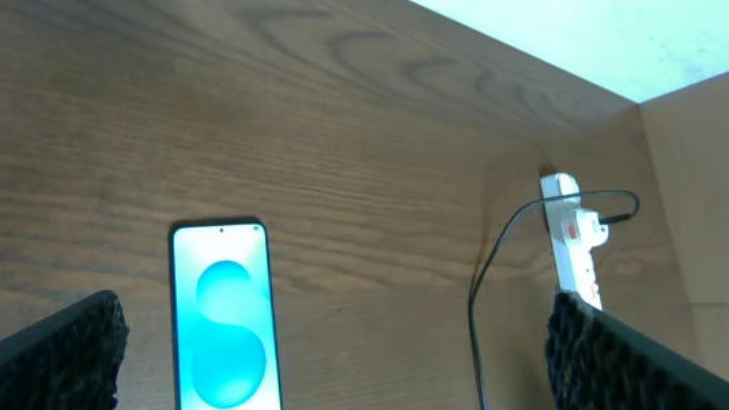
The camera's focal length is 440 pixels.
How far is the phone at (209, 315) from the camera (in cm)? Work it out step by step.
Physical size ~ 7.3 cm
Endpoints: (173, 317), (272, 312)
Apparent size = sqrt((272 - 173)**2 + (317 - 312)**2) = 99 px
Depth = focal length * physical size / apparent size = 440 * 7.3 / 99 = 32.4 cm
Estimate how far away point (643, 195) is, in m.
0.844
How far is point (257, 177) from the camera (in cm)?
37.6
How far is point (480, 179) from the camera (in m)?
0.557
